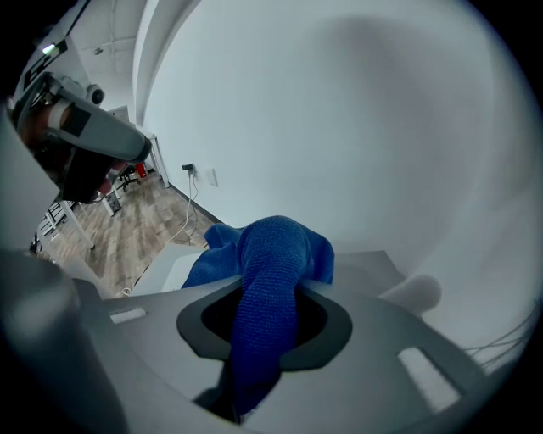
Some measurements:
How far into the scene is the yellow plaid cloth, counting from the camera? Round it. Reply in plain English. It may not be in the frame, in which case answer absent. absent
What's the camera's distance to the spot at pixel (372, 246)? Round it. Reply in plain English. From the lens, the spot at pixel (372, 246) is about 26 centimetres away.
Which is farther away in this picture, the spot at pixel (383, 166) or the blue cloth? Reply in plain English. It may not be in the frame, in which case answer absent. As for the spot at pixel (383, 166) and the blue cloth, the farther away is the spot at pixel (383, 166).
